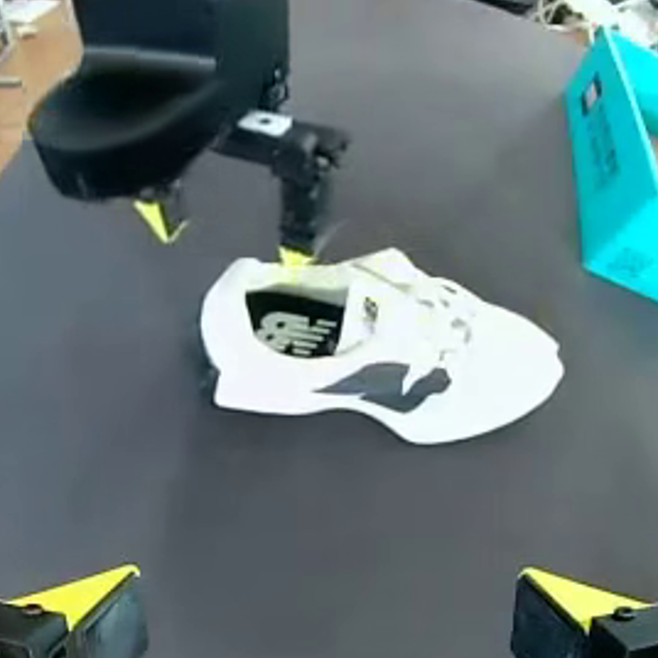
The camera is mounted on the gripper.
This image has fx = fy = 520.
1. What's the camera depth reading for the black insole, in centimeters?
Looks like 38.3 cm.
2. What's the camera depth reading for the shoe at (371,337), in centimeters?
Looks like 32.8 cm.
3. Would you mind estimating how wide the shoe at (371,337) is, in centimeters?
About 12.3 cm.
